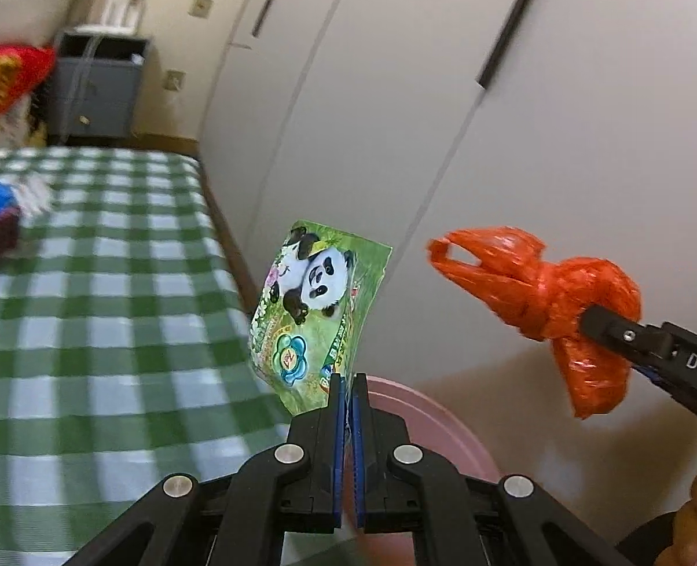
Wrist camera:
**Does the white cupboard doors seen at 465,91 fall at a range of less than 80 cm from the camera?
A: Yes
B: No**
A

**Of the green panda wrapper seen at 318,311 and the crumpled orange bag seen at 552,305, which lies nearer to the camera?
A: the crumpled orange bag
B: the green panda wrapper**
B

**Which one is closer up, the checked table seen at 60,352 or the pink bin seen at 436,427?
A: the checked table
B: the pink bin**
A

